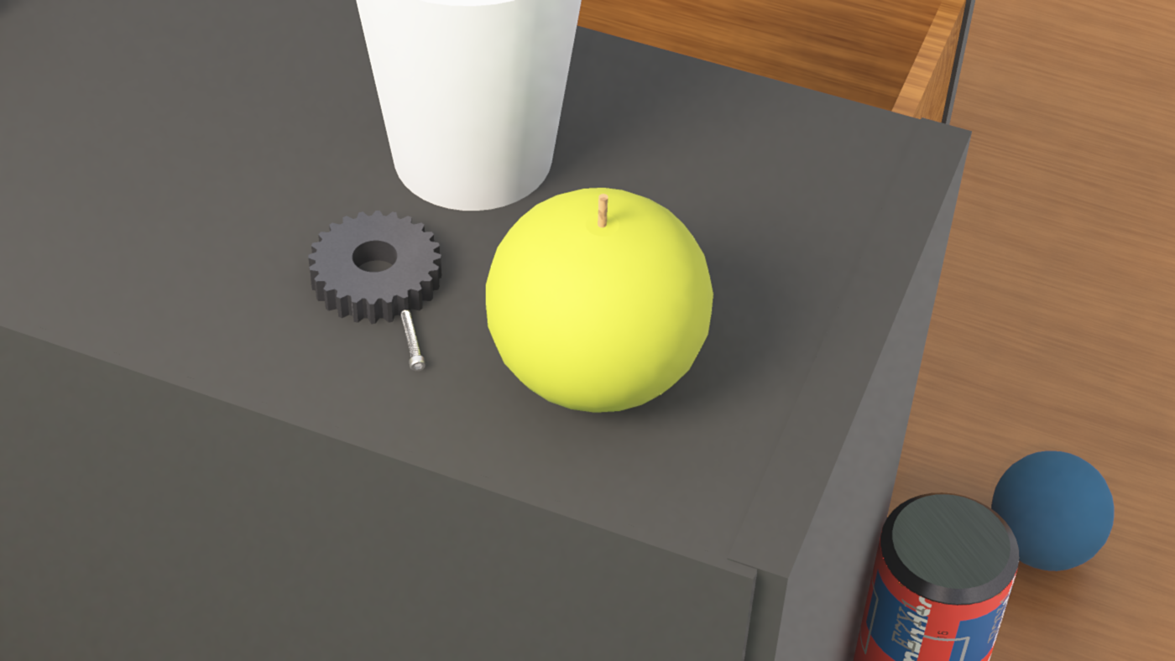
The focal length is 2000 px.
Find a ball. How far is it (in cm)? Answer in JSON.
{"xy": [1055, 509], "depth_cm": 88.2}
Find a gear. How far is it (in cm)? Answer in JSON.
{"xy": [378, 287], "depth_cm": 58.8}
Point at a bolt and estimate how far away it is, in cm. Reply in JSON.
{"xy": [412, 342], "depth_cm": 58.0}
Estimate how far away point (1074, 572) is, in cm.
91.9
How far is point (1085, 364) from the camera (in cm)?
100.8
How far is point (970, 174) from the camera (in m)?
1.103
